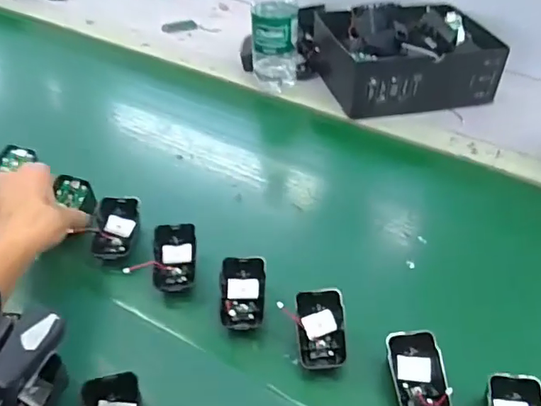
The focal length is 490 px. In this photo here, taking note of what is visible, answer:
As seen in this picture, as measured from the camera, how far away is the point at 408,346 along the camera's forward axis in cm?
40.9

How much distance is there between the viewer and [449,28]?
763mm

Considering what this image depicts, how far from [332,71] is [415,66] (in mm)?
133

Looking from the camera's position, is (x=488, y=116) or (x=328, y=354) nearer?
(x=328, y=354)

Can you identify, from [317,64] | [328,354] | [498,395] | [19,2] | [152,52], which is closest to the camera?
[498,395]

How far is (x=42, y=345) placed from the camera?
0.36 m

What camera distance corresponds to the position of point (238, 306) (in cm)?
47.0

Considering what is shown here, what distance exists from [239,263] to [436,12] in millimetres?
570

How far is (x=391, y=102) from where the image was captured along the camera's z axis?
0.69 m

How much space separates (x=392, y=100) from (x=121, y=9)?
1.934ft

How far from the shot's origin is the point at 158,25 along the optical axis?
0.93 meters

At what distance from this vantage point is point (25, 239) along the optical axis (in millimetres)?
408

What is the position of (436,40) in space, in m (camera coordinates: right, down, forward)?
(0.250, -0.245, 0.723)

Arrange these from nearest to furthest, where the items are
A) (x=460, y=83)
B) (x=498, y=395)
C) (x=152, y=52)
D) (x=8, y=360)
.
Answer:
(x=8, y=360) → (x=498, y=395) → (x=460, y=83) → (x=152, y=52)

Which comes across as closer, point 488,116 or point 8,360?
point 8,360

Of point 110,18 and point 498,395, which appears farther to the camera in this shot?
point 110,18

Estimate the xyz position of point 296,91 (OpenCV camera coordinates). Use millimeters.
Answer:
(42, -176, 771)

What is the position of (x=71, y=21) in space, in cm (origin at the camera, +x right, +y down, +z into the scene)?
(-36.2, -33.2, 93.1)

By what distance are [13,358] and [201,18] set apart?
774mm

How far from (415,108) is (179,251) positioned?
41.2 cm

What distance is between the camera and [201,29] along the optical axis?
0.93m

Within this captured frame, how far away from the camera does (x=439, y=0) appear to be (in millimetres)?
831

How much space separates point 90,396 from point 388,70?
1.733 feet
